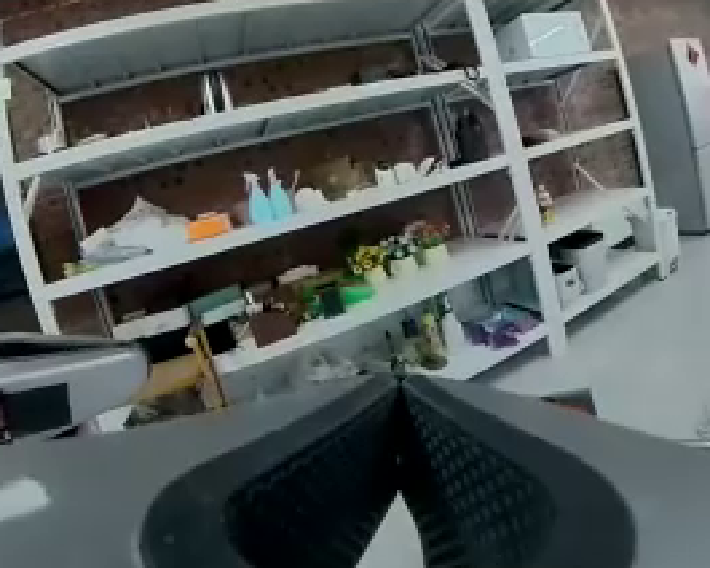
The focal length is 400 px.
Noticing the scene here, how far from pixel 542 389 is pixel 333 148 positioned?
1.47 meters

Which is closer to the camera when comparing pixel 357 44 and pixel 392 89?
pixel 392 89

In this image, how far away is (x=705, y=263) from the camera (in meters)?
1.92

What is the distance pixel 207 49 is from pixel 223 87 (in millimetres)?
406

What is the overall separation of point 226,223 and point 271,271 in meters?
0.53

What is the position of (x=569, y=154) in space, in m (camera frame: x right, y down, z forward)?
(1.419, -0.827, 2.347)

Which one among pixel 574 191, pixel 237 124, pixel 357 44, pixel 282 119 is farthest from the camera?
pixel 574 191

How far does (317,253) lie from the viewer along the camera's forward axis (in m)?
2.00

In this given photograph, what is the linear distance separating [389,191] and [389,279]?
0.44 m

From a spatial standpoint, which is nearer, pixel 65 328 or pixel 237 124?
pixel 237 124

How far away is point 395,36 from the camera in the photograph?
1.88 meters

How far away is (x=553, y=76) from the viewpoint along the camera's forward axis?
2.11 metres

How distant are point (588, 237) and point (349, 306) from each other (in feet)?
4.14

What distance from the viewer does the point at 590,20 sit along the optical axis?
181.9cm

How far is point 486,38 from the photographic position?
1.43 meters

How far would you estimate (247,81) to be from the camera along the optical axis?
178.5 centimetres

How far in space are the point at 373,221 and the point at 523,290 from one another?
866mm

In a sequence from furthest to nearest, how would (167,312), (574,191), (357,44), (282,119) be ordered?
(574,191) → (357,44) → (167,312) → (282,119)

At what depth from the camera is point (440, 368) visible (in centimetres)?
169.8

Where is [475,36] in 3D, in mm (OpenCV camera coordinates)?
(489, -1022, 1422)

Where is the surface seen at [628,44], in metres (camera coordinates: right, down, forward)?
(2.273, -1.934, 2.513)

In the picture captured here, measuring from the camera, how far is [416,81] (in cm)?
136.4
